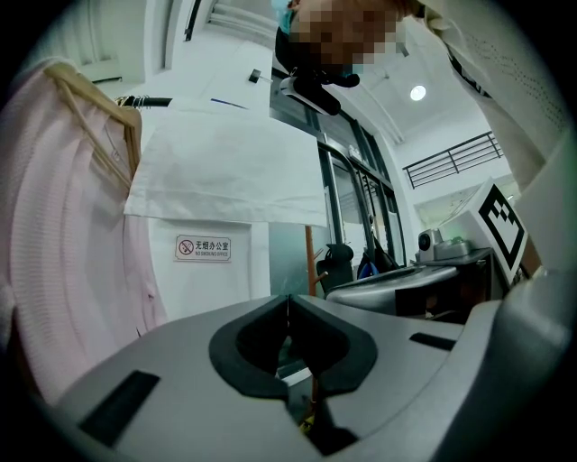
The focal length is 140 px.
Query: If I'm looking through this camera, how far away is the spot at pixel column 178, row 222 (m)?
Result: 0.51 meters
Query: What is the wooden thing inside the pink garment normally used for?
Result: It is a hanger, used for hanging up clothes so they keep their shape.
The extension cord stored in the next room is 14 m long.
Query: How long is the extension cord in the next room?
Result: 14 m
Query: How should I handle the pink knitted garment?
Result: Gently, without snagging or stretching the knit.
Query: Between the spot at pixel column 369, row 189 and the no-smoking sign seen at column 203, row 248, which is further from where the shot was taken?
Result: the spot at pixel column 369, row 189
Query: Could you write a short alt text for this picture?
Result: A wide-angle view past a gripper shows a pink knitted garment on a wooden hanger in a bright indoor space.
Query: How far from the camera would you say the spot at pixel column 398, row 200 is (m)?
Result: 3.01 meters
